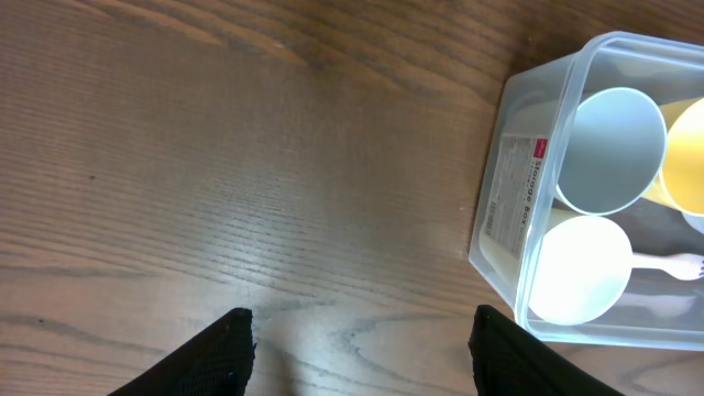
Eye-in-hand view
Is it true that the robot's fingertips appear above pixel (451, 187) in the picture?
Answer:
No.
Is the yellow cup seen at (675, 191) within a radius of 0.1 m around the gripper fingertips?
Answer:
No.
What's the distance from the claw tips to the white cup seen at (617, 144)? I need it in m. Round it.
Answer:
0.24 m.
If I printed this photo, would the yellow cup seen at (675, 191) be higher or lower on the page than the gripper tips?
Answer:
Higher.
